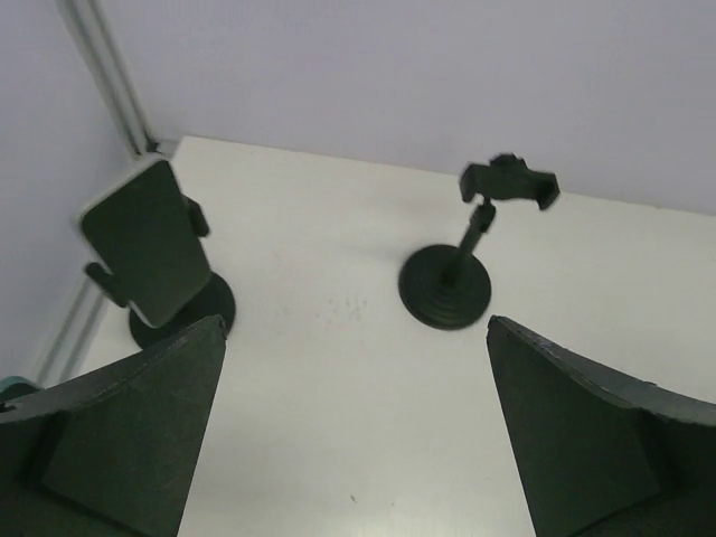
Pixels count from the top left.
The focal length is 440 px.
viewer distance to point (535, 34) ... 18 in
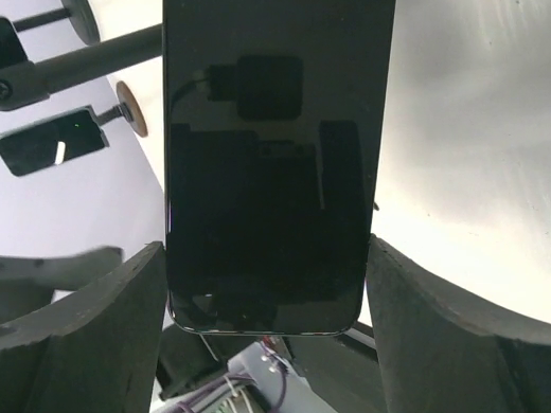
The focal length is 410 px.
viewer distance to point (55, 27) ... 29 in
